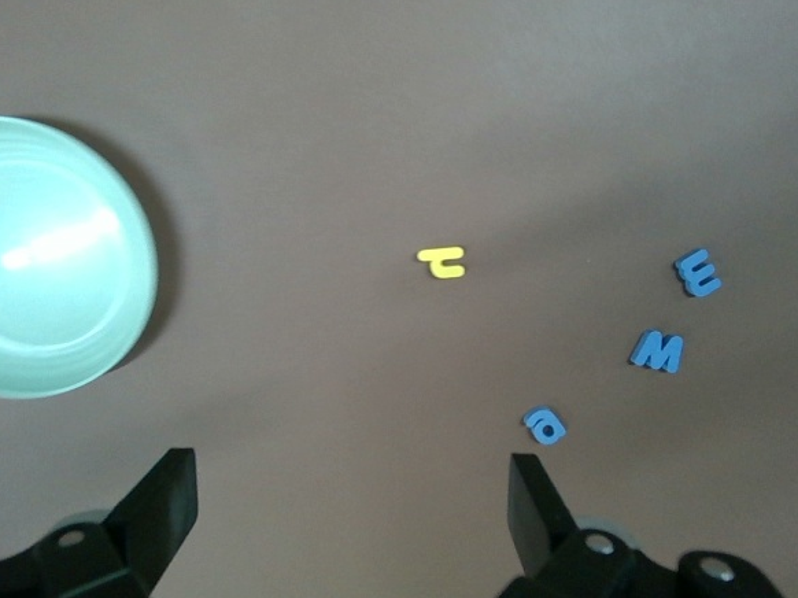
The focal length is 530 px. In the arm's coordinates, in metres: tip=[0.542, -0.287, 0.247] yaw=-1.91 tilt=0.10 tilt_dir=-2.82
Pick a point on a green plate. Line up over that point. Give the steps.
Green plate: pixel (51, 258)
Going straight down, the gripper lands at: (352, 302)
Gap right in the picture ≈ -0.221 m
Gap up in the picture ≈ 0.042 m
Picture right, in the arm's axes = (cos(yaw), sin(yaw)) = (cos(-1.91), sin(-1.91)) = (-0.333, -0.943)
Picture up, in the arm's axes = (-sin(yaw), cos(yaw)) = (0.943, -0.333)
Move = gap right · picture right + gap up · picture up = -0.221 · (-0.333, -0.943) + 0.042 · (0.943, -0.333) = (0.113, 0.194) m
New position = tip + move = (0.542, -0.287) + (0.113, 0.194) = (0.655, -0.093) m
Length of the move = √(0.113² + 0.194²) = 0.225 m
Lined up before moving (within 0.02 m)? 0.225 ≥ 0.02, so no
